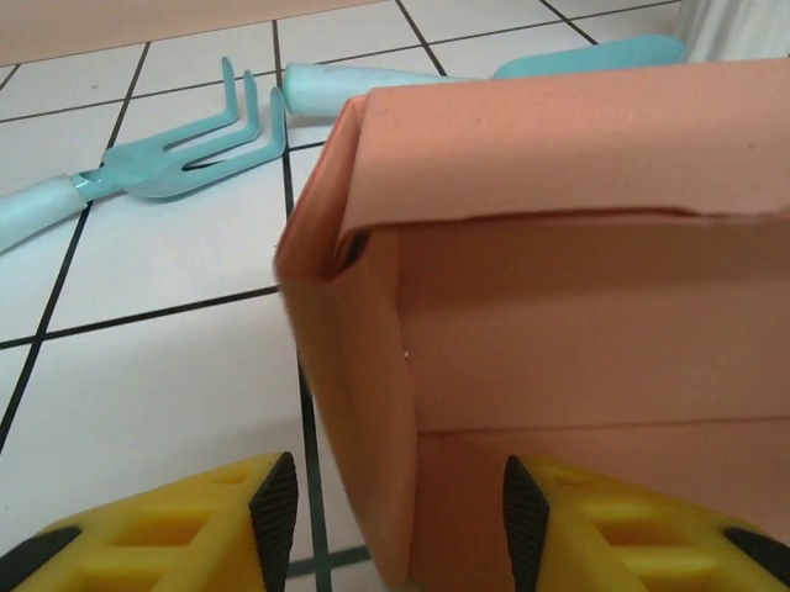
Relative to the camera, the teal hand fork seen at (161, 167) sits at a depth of 24.4 cm.
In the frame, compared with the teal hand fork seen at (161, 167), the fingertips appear lower.
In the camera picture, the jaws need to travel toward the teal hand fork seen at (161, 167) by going up.
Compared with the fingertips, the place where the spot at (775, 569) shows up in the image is lower.
